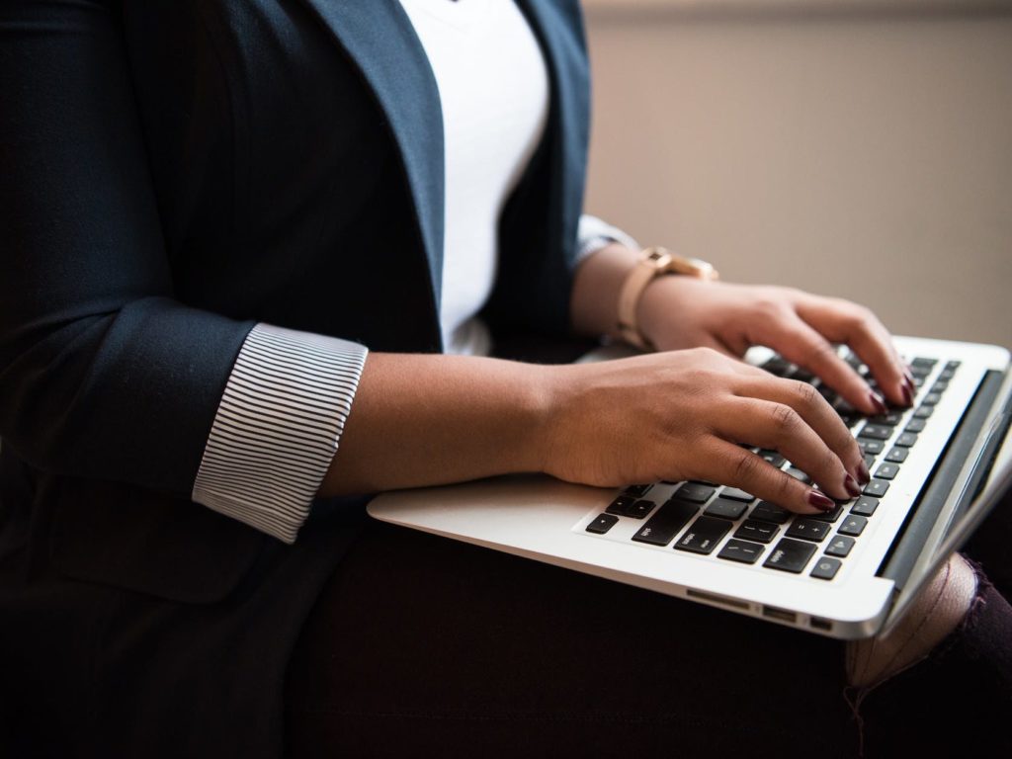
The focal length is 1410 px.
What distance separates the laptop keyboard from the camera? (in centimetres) It's about 66.4 centimetres away.
